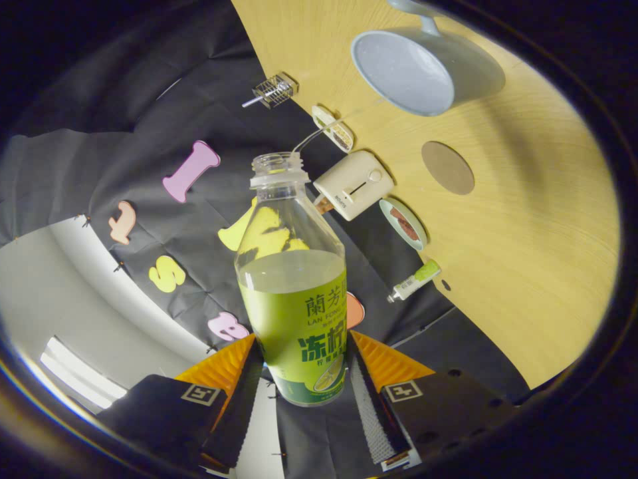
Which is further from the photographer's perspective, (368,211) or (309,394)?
(368,211)

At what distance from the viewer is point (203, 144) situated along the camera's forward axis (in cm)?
67.6

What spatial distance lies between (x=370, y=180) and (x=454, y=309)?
93.4 cm

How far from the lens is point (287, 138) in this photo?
0.70 metres

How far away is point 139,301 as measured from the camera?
87.3 centimetres

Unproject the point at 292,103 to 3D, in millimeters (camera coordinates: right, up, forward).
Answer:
(-86, 581, 635)

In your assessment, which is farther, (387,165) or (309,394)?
(387,165)

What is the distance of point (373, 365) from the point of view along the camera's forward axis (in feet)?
0.29

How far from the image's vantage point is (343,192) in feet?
1.61

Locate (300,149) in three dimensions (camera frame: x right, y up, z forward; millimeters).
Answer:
(-64, 376, 714)

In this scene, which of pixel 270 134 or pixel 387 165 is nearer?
pixel 387 165

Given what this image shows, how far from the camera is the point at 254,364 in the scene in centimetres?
10.2

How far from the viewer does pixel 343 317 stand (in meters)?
0.11

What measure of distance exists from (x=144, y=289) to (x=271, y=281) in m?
1.30

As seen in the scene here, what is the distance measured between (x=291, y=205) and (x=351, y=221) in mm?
738

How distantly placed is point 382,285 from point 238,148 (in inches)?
35.33

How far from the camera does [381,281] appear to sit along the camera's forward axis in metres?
0.92

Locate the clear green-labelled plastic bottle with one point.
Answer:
[294,292]
